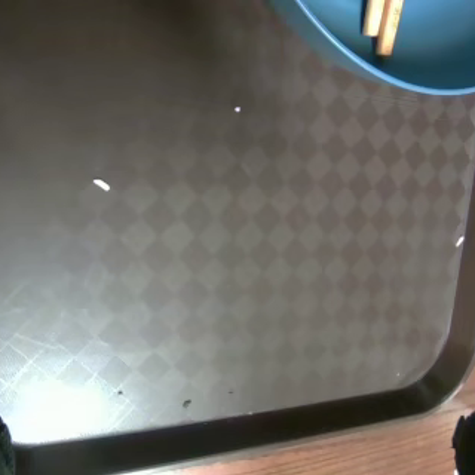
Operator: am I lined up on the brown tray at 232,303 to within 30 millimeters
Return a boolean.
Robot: false
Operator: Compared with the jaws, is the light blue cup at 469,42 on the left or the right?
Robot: right
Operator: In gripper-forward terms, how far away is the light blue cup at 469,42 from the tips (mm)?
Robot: 185 millimeters
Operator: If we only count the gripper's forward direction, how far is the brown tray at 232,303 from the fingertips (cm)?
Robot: 13.1 centimeters
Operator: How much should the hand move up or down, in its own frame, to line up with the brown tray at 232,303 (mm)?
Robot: down: 46 millimeters
